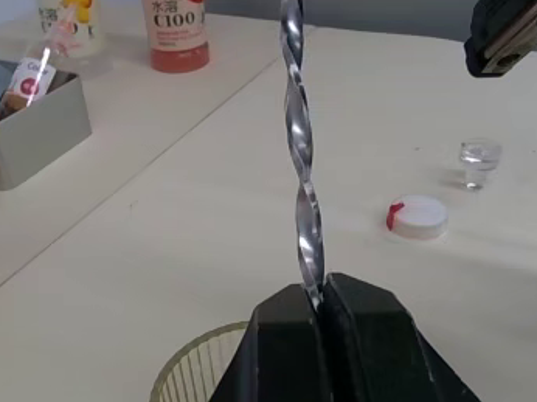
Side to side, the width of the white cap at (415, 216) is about 3.9 centimetres.
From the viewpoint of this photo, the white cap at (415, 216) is 39.0 centimetres away.
